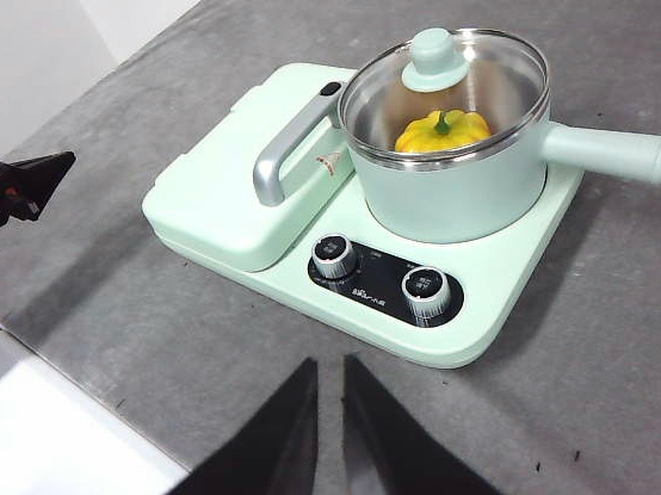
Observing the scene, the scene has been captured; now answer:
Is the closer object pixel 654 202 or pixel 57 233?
pixel 654 202

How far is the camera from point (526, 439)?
1.217 ft

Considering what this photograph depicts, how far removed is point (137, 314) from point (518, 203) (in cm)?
38.2

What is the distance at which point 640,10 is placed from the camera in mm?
653

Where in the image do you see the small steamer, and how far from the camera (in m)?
(462, 190), 0.388 m

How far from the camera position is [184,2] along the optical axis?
4.039ft

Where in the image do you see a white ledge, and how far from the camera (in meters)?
(44, 451), 0.471 meters

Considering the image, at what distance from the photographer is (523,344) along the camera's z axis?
0.417 m

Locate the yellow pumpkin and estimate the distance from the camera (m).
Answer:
[444,132], 0.440 m

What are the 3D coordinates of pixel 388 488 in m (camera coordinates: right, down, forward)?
(0.008, 0.032, 0.072)

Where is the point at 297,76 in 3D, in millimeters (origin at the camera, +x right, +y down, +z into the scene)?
(-36, -187, 589)

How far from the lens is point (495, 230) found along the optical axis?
0.425 meters

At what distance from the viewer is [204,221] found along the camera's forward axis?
0.482m

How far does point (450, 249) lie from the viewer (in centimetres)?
42.8

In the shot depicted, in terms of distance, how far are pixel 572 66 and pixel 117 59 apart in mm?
1330

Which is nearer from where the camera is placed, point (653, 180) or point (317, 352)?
point (653, 180)

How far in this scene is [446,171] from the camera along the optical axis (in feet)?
1.228

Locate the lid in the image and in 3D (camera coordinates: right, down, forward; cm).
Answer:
(436, 60), at (7.5, -13.3, 38.2)

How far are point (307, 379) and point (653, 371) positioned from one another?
1.180ft

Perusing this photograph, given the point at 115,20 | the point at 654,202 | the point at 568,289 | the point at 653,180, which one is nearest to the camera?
the point at 653,180

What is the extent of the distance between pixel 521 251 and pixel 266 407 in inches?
13.75
